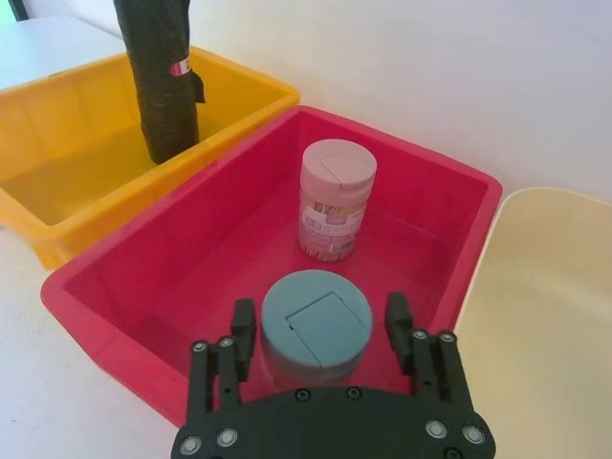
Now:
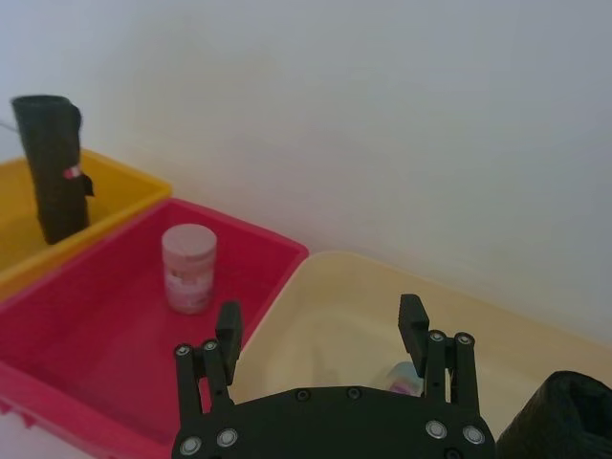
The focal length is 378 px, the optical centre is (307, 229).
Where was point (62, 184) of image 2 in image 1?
[169, 83]
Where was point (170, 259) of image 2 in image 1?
[314, 187]
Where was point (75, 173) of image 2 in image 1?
[183, 70]
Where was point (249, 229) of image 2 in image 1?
[411, 151]
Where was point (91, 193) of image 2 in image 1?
[202, 99]
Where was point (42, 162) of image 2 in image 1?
[145, 51]
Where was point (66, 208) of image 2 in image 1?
[174, 117]
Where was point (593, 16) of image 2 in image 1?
out of view
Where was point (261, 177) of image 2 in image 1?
[419, 78]
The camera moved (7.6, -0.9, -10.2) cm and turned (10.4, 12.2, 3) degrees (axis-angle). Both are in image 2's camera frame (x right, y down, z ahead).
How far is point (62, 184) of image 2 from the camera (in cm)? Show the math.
Same point in image 1: (169, 83)
Lens distortion: small
Without the rotation = (169, 83) rotated by (-10.4, -12.2, -3) degrees = (73, 156)
Shift in y = 156 − 184 = -28 px
Pixels from centre = 156 − 229 = -73 px
Depth = (focal length × move down − pixels from centre × move ahead) ÷ shift = (378 × (-0.9) − (-73) × (-10.2)) ÷ (-28) = (-340.2 − 744.6) ÷ (-28) = -1084.8 ÷ (-28) = 38.7 cm
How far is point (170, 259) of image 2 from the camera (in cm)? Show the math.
Same point in image 1: (314, 187)
Lens distortion: small
Without the rotation = (314, 187) rotated by (-10.4, -12.2, -3) degrees = (232, 258)
Shift in x = 232 − 170 = 62 px
Pixels from centre = 232 − 307 = -75 px
Depth = (focal length × move right − pixels from centre × move ahead) ÷ shift = (378 × 7.6 − (-75) × (-10.2)) ÷ 62 = (2872.8 − 765) ÷ 62 = 2107.8 ÷ 62 = 34.0 cm
